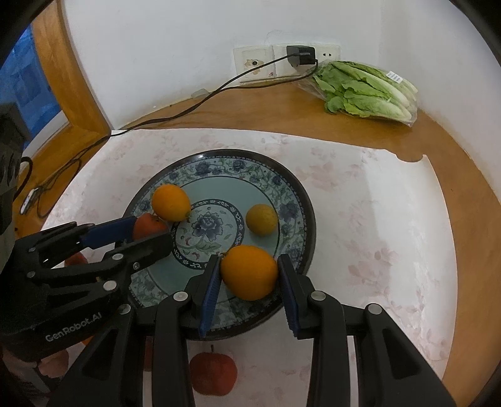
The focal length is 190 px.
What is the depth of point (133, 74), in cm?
28.0
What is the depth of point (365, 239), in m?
0.138
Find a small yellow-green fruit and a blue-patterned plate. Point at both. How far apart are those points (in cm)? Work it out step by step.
Small yellow-green fruit: pixel (261, 219), depth ≈ 14.1 cm
Blue-patterned plate: pixel (291, 193), depth ≈ 15.9 cm
Difference in the image plane ≈ 3.4 cm
Depth difference = 15.9 - 14.1 = 1.8 cm
Straight-line distance = √(difference in the image plane² + depth difference²) = √(3.4² + 1.8²) = 3.8 cm
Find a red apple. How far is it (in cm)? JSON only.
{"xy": [147, 225], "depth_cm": 14.0}
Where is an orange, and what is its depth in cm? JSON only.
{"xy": [170, 201], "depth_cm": 14.9}
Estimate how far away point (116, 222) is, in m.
0.134
